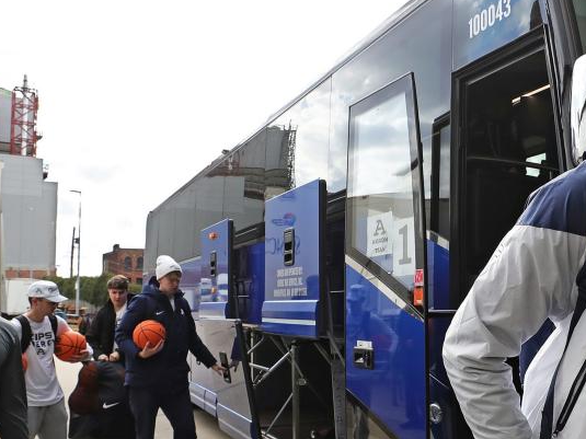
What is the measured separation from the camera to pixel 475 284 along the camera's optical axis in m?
1.51

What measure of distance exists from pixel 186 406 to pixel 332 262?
2.06 meters

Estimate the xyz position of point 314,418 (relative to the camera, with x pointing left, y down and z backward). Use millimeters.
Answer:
(-198, 1775, -6291)

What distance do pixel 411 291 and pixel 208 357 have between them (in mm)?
3282

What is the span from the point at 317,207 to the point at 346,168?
0.38 metres

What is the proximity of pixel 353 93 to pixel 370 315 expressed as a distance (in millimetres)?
1680

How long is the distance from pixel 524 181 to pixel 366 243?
41.5 inches

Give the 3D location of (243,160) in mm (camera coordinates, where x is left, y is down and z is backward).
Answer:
(471, -601, -7735)

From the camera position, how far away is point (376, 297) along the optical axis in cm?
408

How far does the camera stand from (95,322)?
8145mm

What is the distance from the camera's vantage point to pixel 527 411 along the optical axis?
1.54 metres

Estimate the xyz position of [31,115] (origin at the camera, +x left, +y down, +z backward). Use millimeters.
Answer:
(21841, -8686, -68115)

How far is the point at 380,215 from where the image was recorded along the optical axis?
4.17m

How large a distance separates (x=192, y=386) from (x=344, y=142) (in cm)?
577

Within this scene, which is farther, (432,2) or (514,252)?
(432,2)

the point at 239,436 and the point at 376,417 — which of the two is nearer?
the point at 376,417

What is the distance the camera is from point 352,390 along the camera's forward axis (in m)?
4.23

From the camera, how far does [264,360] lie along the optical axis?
6719 mm

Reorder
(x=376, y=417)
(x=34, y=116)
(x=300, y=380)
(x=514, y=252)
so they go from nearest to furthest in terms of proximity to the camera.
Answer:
(x=514, y=252) < (x=376, y=417) < (x=300, y=380) < (x=34, y=116)

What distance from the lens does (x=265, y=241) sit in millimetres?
6258

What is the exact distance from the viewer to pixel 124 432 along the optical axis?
6829 mm

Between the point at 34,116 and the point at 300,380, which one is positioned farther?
the point at 34,116

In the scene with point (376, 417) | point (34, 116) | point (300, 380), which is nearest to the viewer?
point (376, 417)
